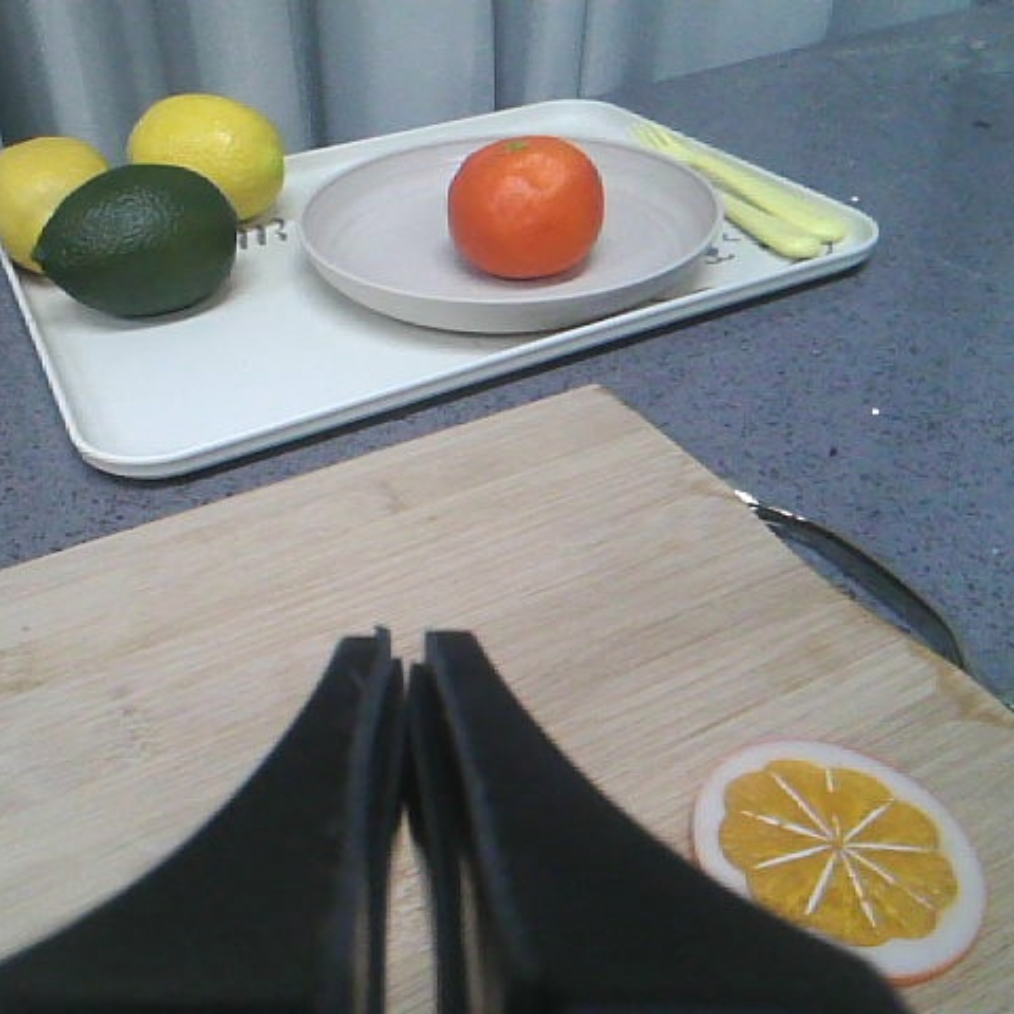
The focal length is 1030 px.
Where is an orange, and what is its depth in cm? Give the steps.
Pixel: (527, 195)
Edge pixels: (448, 207), (603, 207)
Size in the image = 603 - 448 = 155 px
Real size ≈ 6.7 cm
Distance = focal length * real size / size in the image = 1030 * 6.7 / 155 = 44.5 cm
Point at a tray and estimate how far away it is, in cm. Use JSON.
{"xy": [279, 360], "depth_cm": 43.6}
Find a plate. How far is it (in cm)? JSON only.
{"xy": [372, 227], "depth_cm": 54.4}
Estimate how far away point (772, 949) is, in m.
0.061
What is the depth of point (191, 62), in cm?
61.7
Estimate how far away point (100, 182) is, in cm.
44.8
